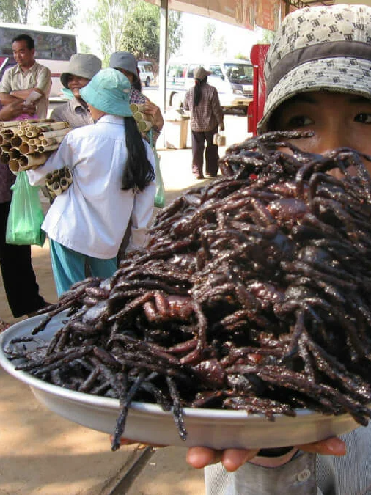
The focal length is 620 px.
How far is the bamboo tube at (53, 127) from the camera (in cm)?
356.0
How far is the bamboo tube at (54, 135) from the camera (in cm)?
350.8
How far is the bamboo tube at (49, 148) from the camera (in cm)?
343.6
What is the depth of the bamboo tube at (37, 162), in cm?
329.7
